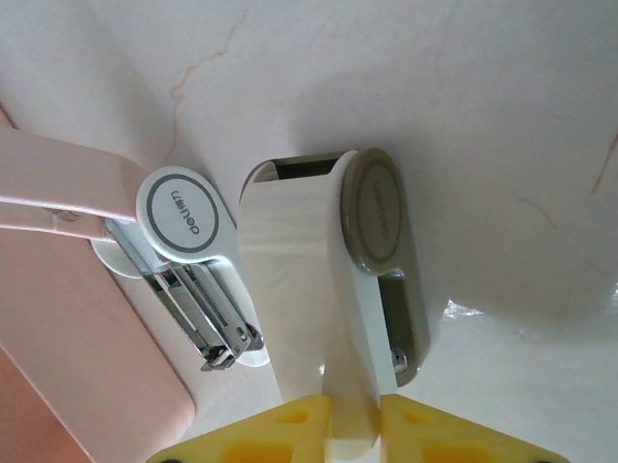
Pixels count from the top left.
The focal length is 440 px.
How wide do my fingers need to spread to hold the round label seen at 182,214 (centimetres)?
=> Approximately 2.0 centimeters
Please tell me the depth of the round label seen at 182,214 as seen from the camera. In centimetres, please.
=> Approximately 11.2 centimeters
